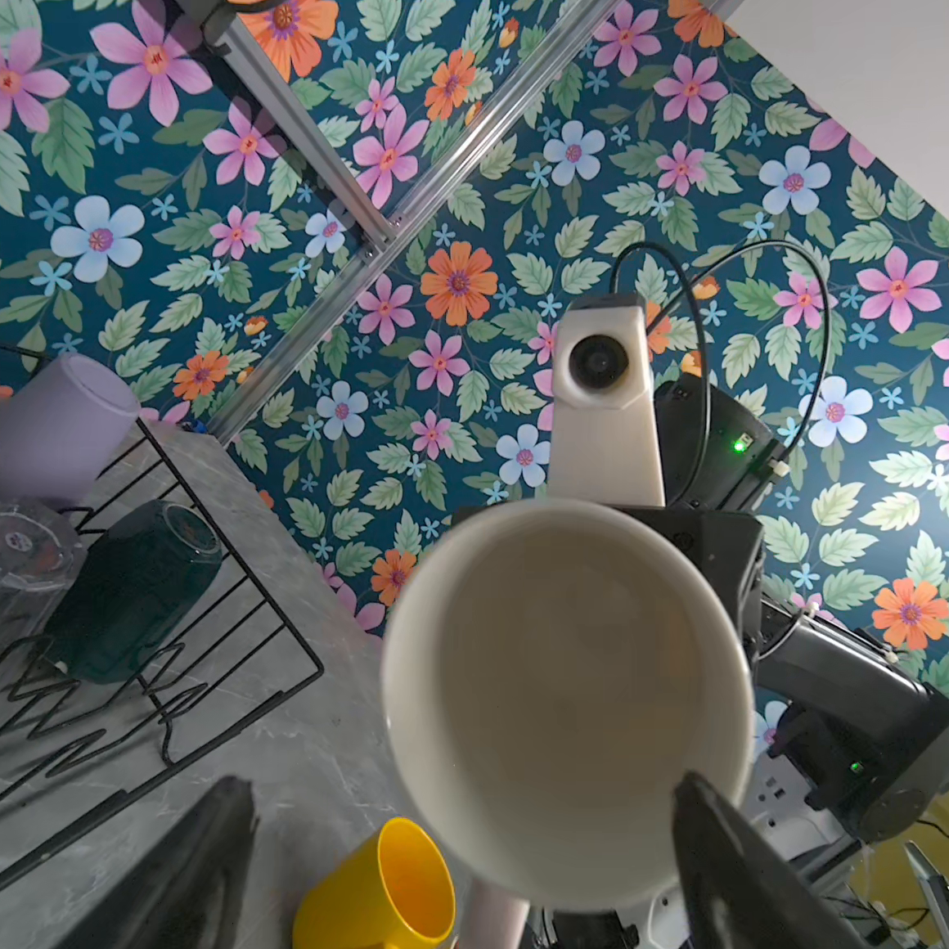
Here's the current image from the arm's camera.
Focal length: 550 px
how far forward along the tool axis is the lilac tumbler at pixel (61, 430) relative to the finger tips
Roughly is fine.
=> Close to 299 millimetres.
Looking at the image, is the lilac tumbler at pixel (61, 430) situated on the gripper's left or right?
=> From what I can see, left.
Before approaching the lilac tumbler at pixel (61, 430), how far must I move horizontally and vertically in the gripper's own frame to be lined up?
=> It's 276 millimetres to the left and 46 millimetres down in the gripper's frame.
